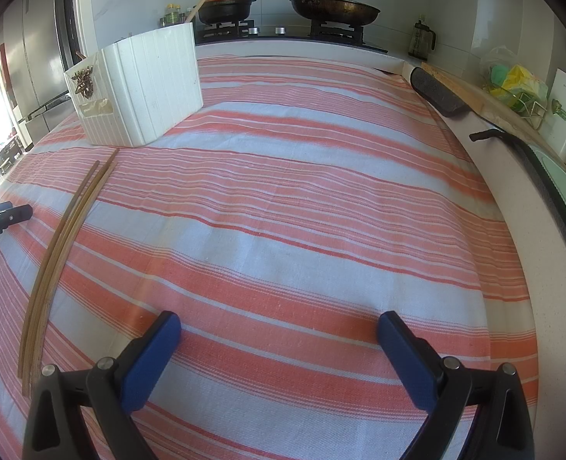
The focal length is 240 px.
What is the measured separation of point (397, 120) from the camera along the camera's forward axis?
26.3cm

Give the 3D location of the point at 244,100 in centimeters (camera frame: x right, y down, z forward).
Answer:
(-4.9, -17.1, 27.7)

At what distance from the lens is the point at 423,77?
1.079 ft

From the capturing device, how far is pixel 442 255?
0.131 m

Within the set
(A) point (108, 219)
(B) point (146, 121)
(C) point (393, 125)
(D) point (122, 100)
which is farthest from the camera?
(C) point (393, 125)

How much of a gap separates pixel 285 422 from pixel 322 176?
159 millimetres

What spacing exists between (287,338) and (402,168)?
17.1cm

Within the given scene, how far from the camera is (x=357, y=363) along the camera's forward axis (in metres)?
0.094

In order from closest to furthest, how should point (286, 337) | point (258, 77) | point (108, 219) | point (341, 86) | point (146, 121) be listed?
point (286, 337) → point (108, 219) → point (146, 121) → point (341, 86) → point (258, 77)

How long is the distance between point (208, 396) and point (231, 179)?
14.3 cm

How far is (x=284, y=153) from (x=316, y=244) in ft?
0.310

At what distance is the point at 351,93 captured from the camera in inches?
12.21

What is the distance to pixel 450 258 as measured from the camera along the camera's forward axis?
0.425 feet

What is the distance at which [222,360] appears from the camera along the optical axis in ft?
0.310

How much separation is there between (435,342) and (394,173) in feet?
0.453

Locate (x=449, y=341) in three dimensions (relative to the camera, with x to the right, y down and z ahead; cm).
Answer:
(9.1, 5.9, 9.5)

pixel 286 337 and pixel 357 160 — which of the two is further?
pixel 357 160

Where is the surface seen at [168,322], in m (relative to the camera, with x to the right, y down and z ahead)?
(-0.050, 0.040, 0.088)

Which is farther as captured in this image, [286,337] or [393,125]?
[393,125]

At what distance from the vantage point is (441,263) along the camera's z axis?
127 millimetres

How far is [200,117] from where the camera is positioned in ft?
0.819

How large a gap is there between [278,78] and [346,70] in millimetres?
208
